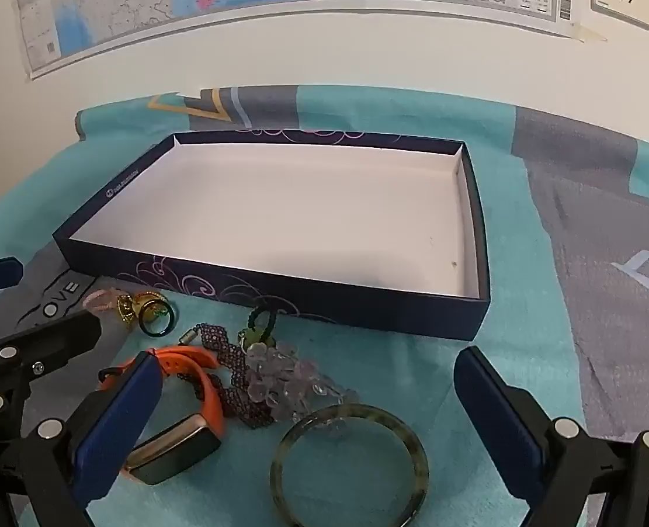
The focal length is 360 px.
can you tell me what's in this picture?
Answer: an open, empty box sits on a patterned cloth with a watch, bracelets and other small accessories in front of it, and dark gripper parts show at the sides.
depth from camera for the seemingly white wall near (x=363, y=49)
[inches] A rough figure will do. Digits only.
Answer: 14
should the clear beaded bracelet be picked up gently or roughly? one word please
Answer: gently
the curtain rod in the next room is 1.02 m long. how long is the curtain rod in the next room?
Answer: the curtain rod is 1.02 m long.
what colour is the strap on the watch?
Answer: bright orange
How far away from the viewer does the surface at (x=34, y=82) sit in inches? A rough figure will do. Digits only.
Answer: 20
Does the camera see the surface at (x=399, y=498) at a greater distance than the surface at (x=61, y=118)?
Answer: no
